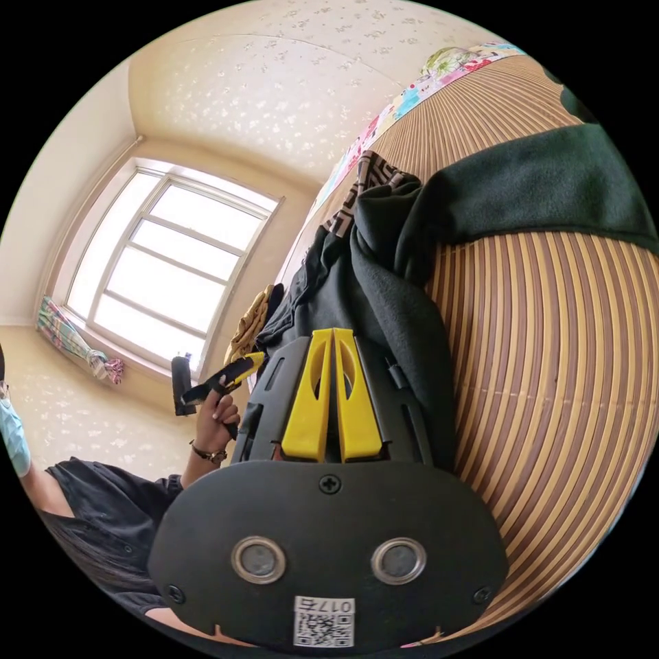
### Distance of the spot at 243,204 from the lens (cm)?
Approximately 164.0 cm.

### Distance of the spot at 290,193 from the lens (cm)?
Approximately 162.5 cm.

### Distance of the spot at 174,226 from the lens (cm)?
Approximately 141.6 cm.

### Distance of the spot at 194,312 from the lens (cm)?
Approximately 156.8 cm.

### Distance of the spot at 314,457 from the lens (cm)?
Approximately 5.8 cm.

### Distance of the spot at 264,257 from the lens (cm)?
Approximately 161.6 cm.

